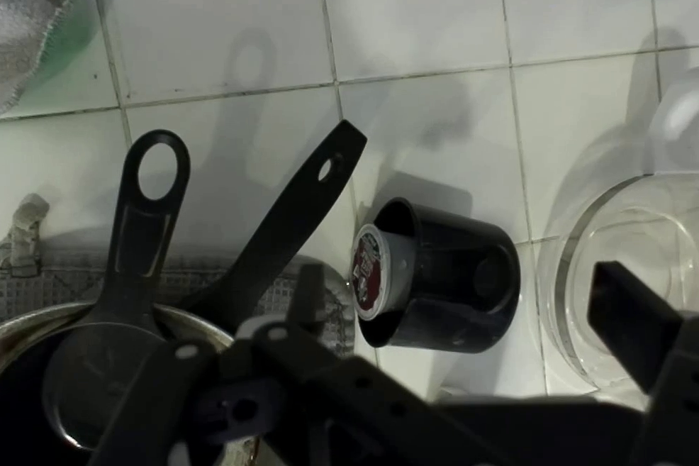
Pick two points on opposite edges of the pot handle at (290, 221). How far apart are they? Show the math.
Actual span ~ 10.7 cm
Opposite edges: (206, 319), (365, 137)
Apparent span = sqrt((365 - 206)**2 + (319 - 137)**2) = 242 px
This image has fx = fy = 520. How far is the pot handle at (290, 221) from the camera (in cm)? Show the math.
Distance from the camera = focal length * actual span / apparent span = 520 * 10.7 / 242 = 23.0 cm
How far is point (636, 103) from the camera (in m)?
0.342
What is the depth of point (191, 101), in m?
0.268
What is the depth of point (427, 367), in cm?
31.9
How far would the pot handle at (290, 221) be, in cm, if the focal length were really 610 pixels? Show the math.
Distance from the camera = focal length * actual span / apparent span = 610 * 10.7 / 242 = 27.0 cm
